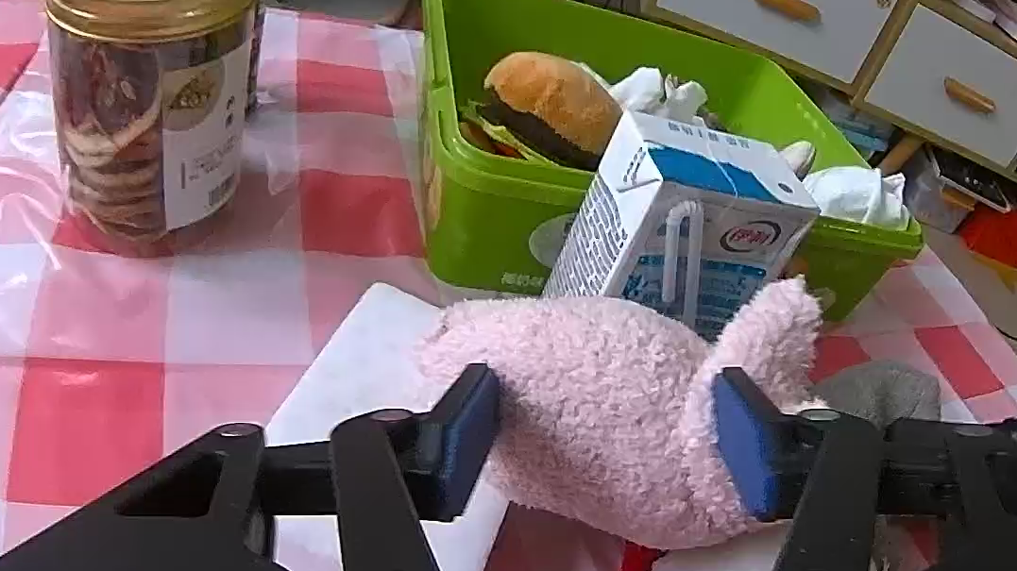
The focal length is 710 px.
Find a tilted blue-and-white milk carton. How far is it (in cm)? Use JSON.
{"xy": [688, 237], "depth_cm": 21.9}
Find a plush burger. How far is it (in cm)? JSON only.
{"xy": [551, 100], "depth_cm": 28.6}
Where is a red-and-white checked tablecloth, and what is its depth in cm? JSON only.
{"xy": [93, 369], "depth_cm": 18.7}
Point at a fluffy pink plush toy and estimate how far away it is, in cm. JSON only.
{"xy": [613, 397], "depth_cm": 12.7}
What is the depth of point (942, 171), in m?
1.249
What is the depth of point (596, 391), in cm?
12.7
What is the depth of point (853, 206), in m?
0.344
